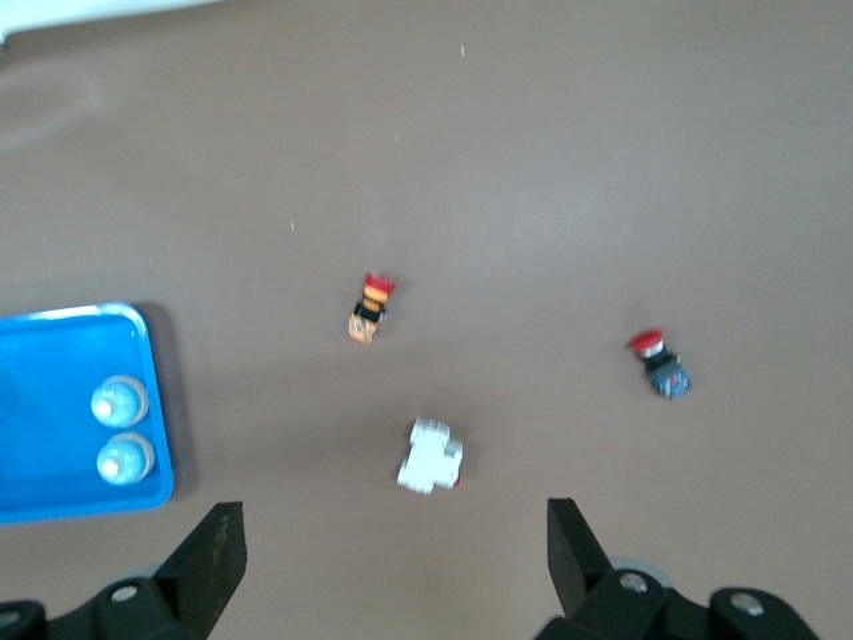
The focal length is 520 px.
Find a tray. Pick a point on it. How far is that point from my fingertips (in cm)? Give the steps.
Where the fingertips would meet: pixel (395, 509), depth ≈ 16.4 cm
Tray: pixel (57, 354), depth ≈ 66.8 cm
Forward = object depth - fingertip depth = 66.8 - 16.4 = 50.4 cm
Right of the fingertips ≈ -47.5 cm
Down from the fingertips ≈ -1.8 cm
Total distance = √(forward² + right² + down²) = √(50.4² + (-47.5)² + (-1.8)²) = 69.3 cm
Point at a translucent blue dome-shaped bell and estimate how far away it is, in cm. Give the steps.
Pixel: (120, 400)
Edges: (119, 376), (119, 427)
Span in pixels = 427 - 376 = 51 px
True span ≈ 6.3 cm
Distance from the camera = focal length × true span / span in pixels = 520 × 6.3 / 51 = 64.2 cm
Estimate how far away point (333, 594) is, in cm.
68.1
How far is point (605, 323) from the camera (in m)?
0.627
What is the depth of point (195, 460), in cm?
67.4
